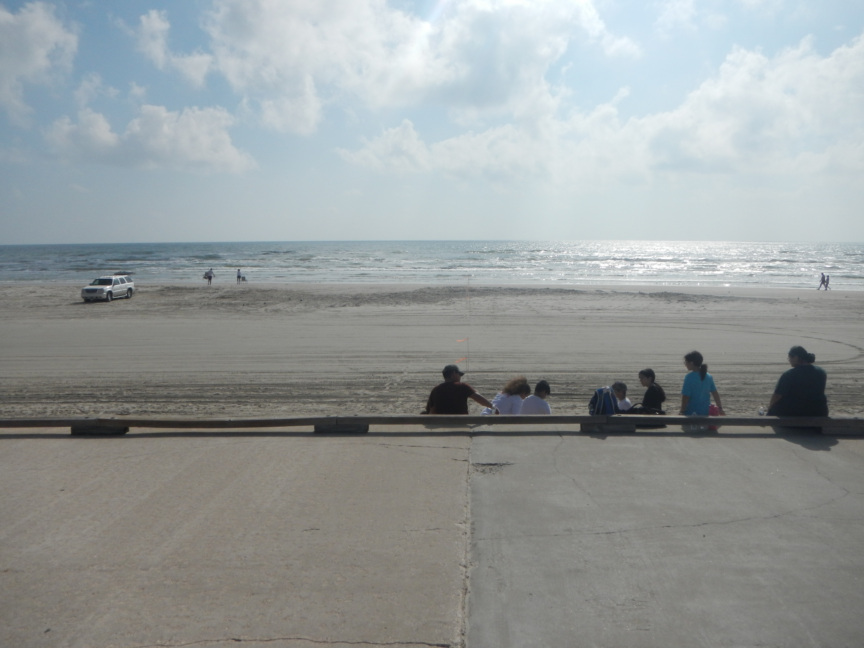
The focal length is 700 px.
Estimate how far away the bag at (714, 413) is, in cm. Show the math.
Endpoints: (714, 404), (714, 430)
True size: about 31.8 cm
Size in pixels = 430 - 404 = 26 px
Distance from the camera = focal length * true size / size in pixels = 700 * 31.8 / 26 = 856.2 cm
